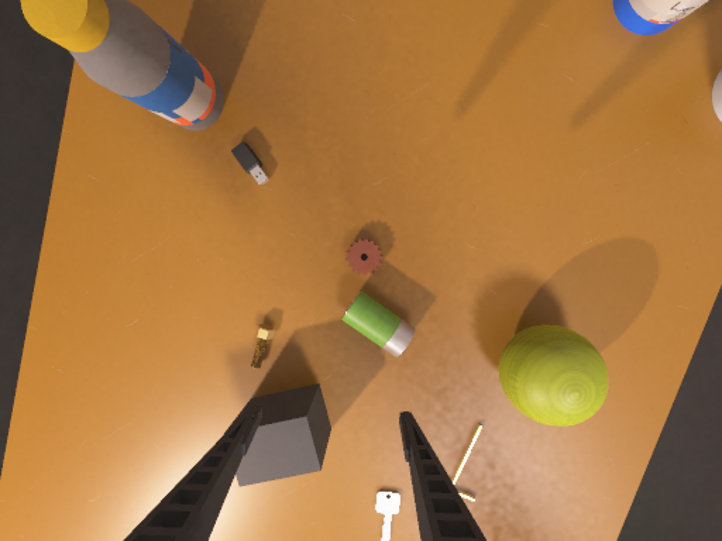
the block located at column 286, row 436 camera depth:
25.0 centimetres.
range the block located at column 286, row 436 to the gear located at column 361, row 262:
13.0 centimetres.
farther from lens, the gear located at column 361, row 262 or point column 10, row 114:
Point column 10, row 114.
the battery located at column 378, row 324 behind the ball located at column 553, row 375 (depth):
4.0 centimetres.
